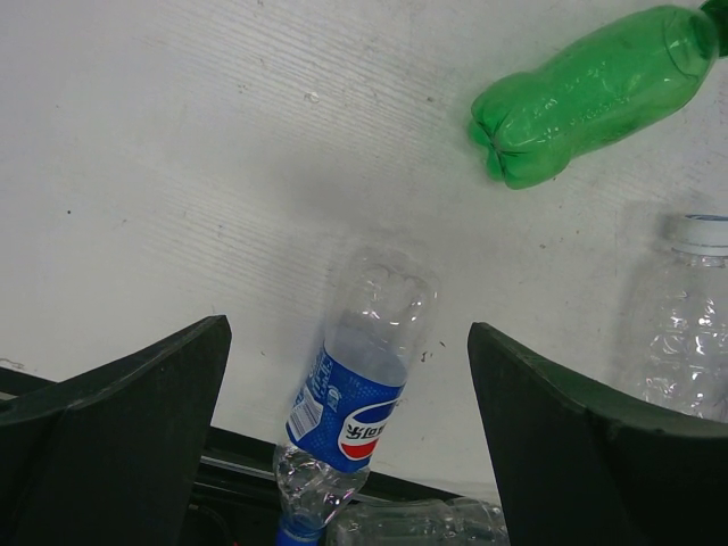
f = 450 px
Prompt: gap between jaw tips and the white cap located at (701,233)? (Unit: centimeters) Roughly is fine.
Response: Measured from the fingertips, the white cap located at (701,233) is 25 cm away.

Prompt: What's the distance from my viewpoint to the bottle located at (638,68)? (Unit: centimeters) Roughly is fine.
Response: From the lens, the bottle located at (638,68) is about 22 cm away.

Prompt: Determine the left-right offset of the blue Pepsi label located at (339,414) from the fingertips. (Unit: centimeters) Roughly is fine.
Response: Lining my fingers up with the blue Pepsi label located at (339,414) takes a sideways move of 1 cm to the left.

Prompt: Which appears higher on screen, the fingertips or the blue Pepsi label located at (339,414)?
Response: The fingertips are higher in the picture.

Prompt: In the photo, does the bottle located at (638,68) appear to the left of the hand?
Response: No

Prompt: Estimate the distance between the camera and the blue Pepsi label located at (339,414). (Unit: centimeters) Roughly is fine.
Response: The estimated depth of the blue Pepsi label located at (339,414) from the camera is 28 cm.

